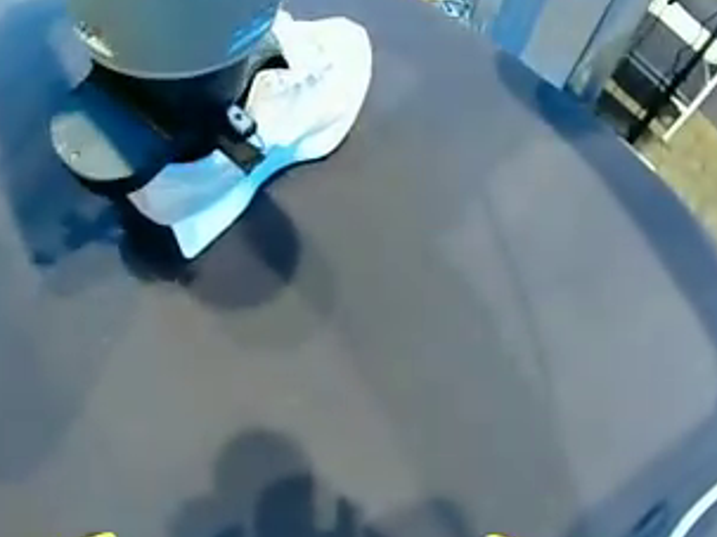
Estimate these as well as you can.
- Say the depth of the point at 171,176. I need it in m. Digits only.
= 0.340
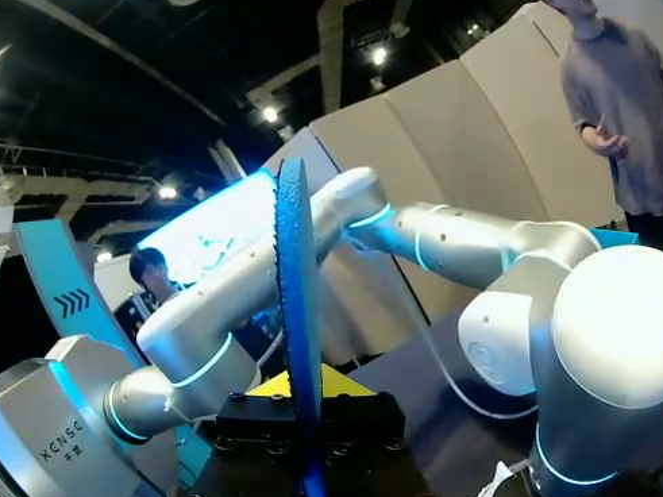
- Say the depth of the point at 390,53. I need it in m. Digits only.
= 4.750
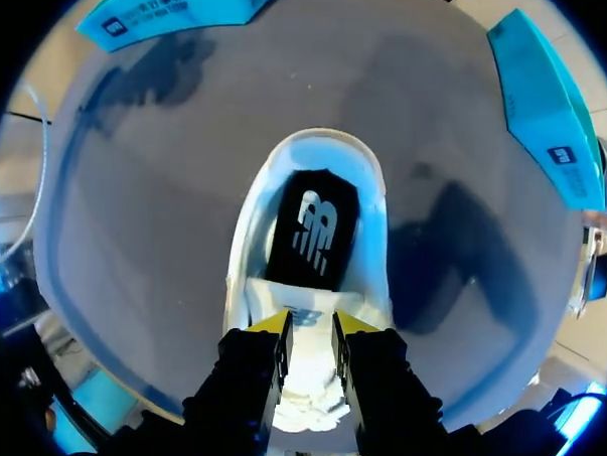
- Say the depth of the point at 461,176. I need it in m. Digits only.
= 0.191
